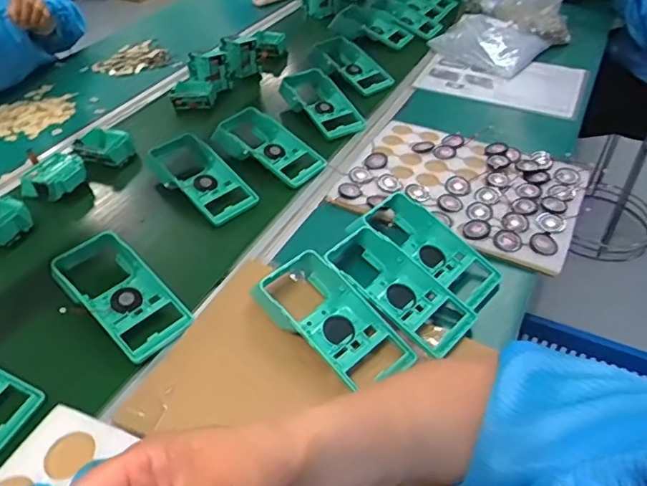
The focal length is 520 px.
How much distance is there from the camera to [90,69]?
1.18 m

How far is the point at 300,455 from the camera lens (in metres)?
0.28

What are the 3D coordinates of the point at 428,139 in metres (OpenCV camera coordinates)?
(0.176, -0.174, 0.879)

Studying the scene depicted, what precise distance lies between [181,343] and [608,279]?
68.85 inches

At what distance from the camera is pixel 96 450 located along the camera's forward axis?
1.238ft

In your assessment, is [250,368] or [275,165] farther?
[275,165]

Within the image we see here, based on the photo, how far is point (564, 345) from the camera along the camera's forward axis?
106.3cm

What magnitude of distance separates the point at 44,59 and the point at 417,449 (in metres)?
1.21

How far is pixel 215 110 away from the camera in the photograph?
106.2cm

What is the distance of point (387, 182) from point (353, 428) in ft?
1.66

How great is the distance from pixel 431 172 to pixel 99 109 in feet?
2.20

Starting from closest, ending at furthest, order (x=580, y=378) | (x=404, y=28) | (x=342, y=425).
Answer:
1. (x=342, y=425)
2. (x=580, y=378)
3. (x=404, y=28)

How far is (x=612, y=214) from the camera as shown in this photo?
1.78 metres

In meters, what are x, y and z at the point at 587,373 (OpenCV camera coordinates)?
(0.184, 0.091, 0.364)

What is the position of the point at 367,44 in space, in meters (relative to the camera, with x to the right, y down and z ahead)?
(0.106, -0.478, 1.256)

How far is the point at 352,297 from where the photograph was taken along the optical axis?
0.58 metres

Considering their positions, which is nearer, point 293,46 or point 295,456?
point 295,456

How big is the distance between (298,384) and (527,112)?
2.448ft

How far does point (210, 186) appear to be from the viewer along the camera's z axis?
0.79 meters

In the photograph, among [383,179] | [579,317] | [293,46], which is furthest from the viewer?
[579,317]

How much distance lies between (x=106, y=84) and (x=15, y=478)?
941 millimetres

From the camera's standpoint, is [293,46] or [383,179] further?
[293,46]

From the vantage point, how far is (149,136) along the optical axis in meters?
0.98
